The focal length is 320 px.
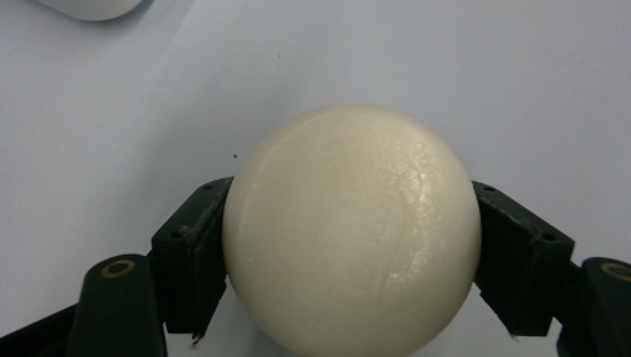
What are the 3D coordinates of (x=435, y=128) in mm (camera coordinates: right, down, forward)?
(48, -20, 127)

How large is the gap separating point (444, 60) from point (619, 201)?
0.086 meters

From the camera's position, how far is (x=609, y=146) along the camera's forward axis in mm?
125

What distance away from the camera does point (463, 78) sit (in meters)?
0.131

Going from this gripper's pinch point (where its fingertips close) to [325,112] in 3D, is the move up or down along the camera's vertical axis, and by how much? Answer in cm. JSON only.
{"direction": "up", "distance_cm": 2.3}

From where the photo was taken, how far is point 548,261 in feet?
0.216

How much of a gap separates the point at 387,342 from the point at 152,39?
144mm

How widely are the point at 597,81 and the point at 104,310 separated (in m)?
0.180

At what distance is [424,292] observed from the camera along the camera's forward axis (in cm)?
6.9

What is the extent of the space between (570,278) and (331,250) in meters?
0.050

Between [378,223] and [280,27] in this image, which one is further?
[280,27]

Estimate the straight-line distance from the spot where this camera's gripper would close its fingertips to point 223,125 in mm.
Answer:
57

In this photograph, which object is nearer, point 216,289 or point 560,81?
point 216,289

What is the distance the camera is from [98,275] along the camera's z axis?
2.42 inches

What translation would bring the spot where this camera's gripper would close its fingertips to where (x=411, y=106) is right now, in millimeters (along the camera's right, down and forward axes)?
(28, -35, 17)

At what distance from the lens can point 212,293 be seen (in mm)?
75

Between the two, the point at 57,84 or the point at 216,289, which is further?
the point at 57,84

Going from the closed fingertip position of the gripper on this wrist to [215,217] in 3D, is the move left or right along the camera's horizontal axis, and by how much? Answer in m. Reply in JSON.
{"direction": "left", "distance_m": 0.034}

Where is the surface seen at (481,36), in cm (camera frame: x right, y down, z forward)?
(7.0, -6.0, 13.5)

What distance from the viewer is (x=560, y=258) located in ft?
0.215

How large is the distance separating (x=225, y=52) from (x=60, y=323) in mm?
110

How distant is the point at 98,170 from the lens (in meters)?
0.126

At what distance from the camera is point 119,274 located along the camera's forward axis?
6.2 cm

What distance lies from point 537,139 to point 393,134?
86 mm

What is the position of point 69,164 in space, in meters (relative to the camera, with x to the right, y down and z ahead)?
(-0.097, -0.005, 0.127)
